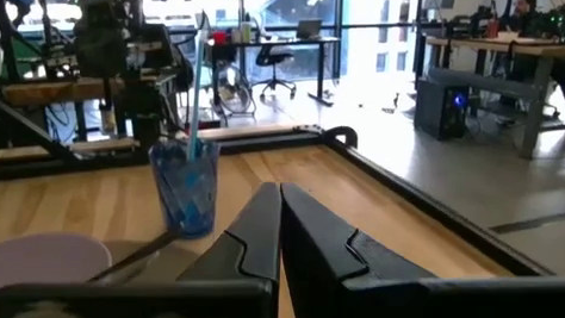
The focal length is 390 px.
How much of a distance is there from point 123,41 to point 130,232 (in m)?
0.26

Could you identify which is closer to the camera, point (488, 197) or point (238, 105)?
point (488, 197)

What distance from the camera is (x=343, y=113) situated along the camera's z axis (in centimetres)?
413.8

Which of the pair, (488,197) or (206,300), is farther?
(488,197)

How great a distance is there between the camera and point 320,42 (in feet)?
14.50

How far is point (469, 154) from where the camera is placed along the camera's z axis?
311.0 centimetres

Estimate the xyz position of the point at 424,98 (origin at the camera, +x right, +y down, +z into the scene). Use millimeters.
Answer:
(1256, -546, 3546)

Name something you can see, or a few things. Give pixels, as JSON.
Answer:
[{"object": "blue glass", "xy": [187, 189]}, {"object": "straw", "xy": [196, 89]}]

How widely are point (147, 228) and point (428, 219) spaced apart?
37.9 centimetres

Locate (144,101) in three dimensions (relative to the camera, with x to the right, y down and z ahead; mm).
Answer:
(-250, -104, 683)

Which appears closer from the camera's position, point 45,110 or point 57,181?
point 57,181

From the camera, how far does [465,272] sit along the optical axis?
0.45 meters

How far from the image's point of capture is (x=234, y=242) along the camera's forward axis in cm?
7.1

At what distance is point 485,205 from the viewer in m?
2.36

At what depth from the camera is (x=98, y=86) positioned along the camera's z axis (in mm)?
1567

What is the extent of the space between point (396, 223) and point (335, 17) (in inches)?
183.62

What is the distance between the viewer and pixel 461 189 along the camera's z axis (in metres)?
2.54

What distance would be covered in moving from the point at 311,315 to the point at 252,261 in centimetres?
2.3
